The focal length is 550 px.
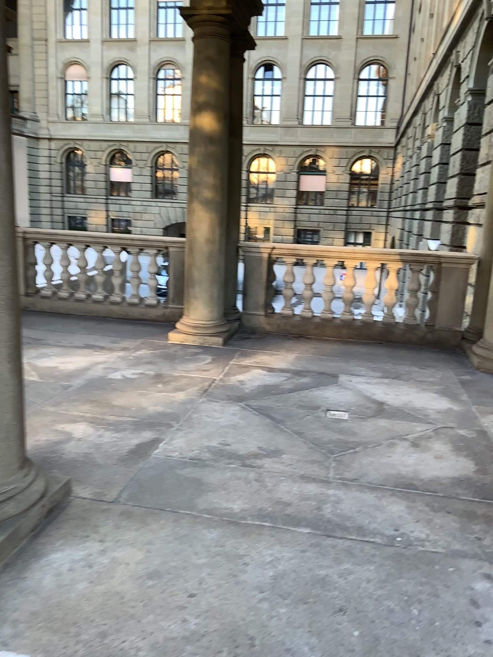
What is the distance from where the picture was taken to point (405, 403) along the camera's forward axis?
4.05 metres

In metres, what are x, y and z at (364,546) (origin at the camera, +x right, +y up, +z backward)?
(0.50, -0.94, -2.28)

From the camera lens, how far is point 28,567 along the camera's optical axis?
208cm

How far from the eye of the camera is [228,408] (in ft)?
12.5

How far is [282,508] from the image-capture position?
2557 millimetres

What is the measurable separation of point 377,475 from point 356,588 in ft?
3.13

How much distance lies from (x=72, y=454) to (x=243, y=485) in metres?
0.99

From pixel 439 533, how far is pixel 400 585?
0.45 meters

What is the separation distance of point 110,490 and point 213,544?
2.14ft

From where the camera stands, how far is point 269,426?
3.54m

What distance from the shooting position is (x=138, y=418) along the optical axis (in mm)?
3559

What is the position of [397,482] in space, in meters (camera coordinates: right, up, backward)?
(0.79, -0.84, -2.84)

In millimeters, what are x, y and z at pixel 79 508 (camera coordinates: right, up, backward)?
(-756, -852, -2484)

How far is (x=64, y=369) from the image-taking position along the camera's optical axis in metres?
4.45

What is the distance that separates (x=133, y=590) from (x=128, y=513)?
20.1 inches

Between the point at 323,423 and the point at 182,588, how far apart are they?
1.80 metres

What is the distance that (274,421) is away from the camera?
143 inches

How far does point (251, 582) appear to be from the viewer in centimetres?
204
